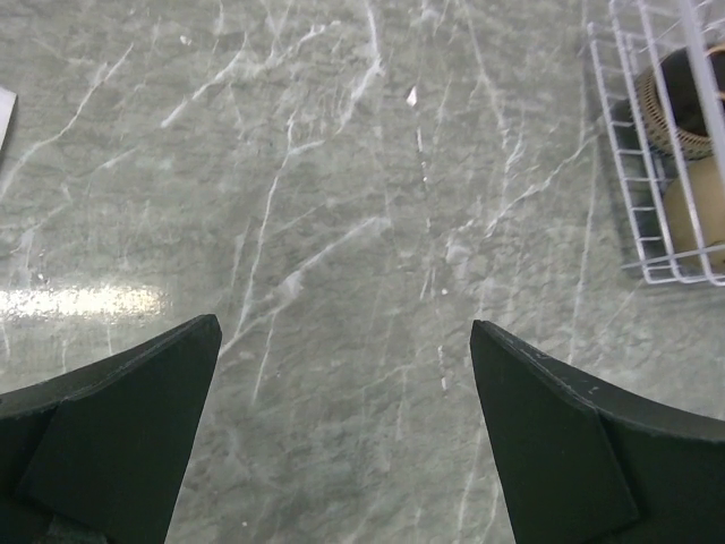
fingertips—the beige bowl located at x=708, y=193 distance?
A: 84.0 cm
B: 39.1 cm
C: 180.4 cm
B
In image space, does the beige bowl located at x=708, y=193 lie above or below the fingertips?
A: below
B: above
B
